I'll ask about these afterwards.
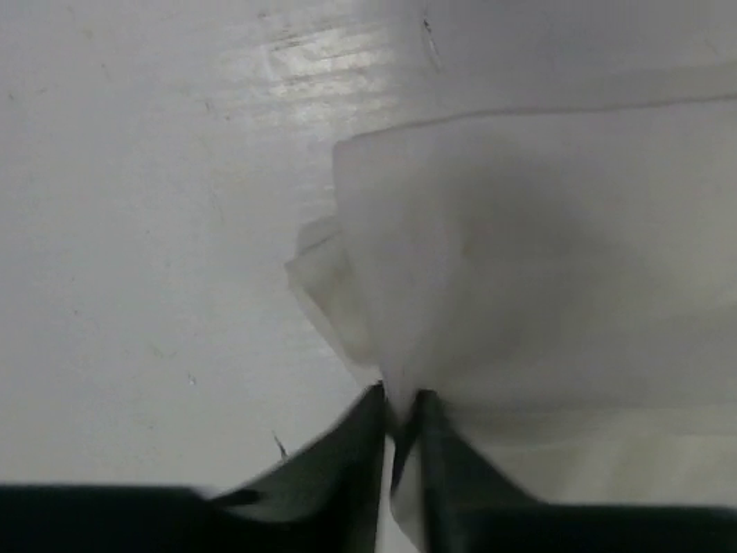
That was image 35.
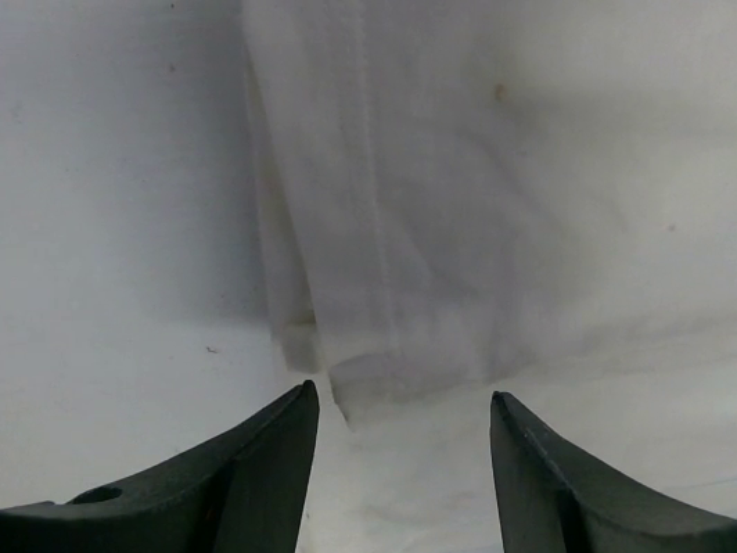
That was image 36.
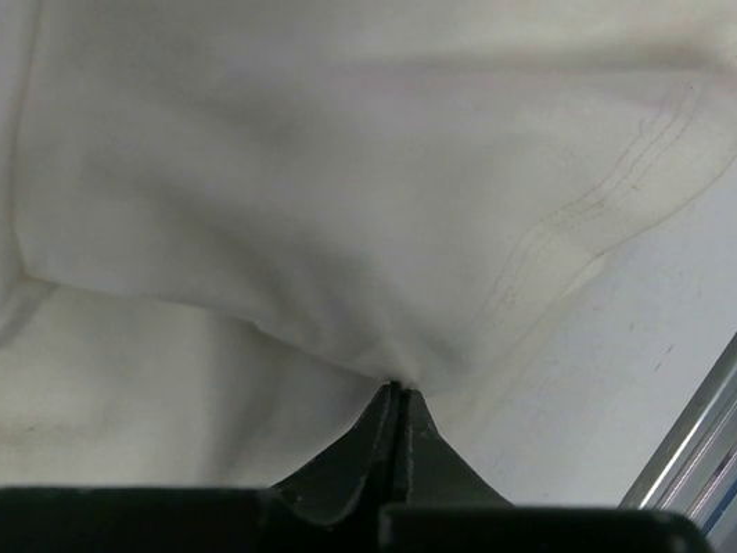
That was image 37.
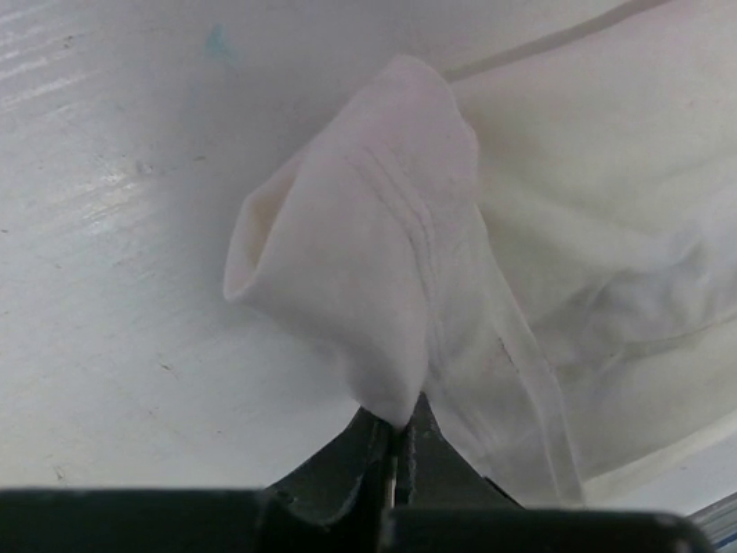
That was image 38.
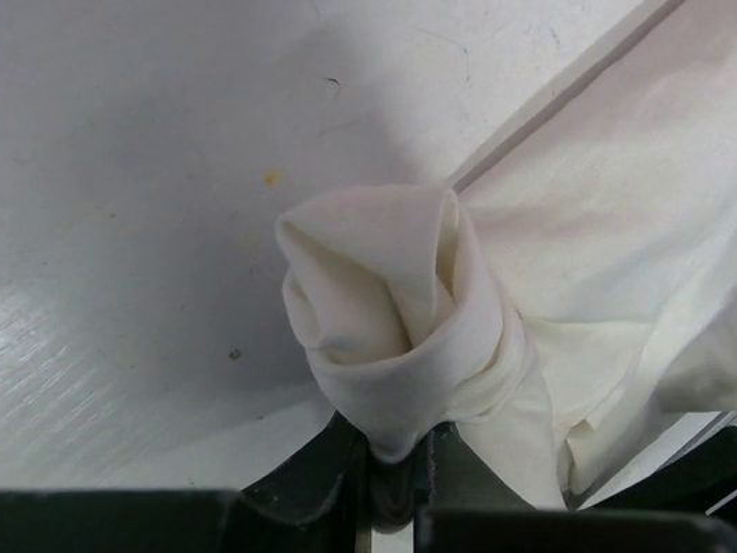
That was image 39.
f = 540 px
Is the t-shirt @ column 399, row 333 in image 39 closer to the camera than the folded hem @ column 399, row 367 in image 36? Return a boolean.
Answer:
true
